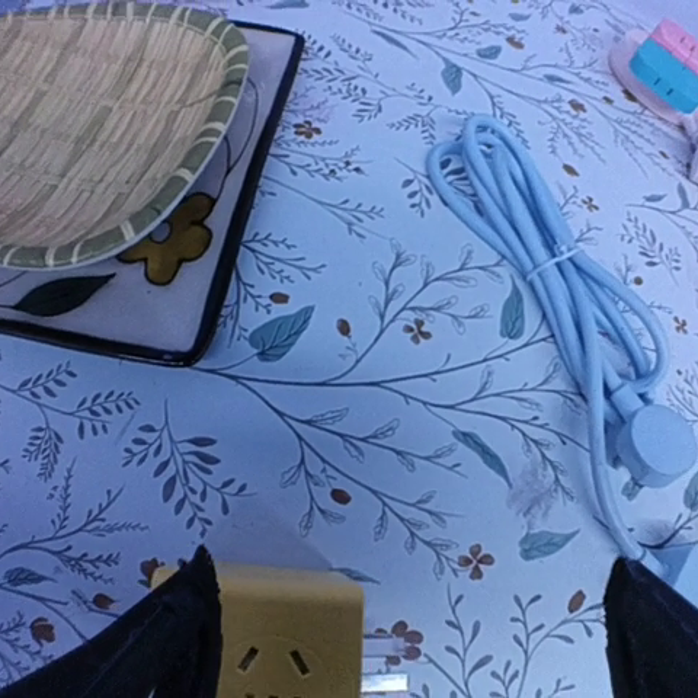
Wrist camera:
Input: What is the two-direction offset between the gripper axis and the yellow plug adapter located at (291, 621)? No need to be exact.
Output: 3 cm to the left, 3 cm down
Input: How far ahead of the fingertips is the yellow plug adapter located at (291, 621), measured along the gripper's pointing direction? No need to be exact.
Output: around 1 cm
